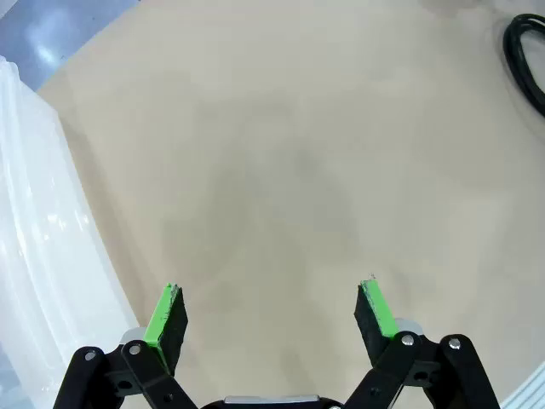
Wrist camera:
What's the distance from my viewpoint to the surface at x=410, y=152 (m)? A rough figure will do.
around 0.24 metres
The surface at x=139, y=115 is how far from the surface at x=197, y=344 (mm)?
around 218 millimetres
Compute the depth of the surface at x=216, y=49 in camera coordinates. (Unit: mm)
around 270 millimetres
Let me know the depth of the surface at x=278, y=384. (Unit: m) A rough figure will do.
around 0.23 metres
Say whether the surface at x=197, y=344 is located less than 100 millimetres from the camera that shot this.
no
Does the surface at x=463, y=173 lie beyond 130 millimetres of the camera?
yes
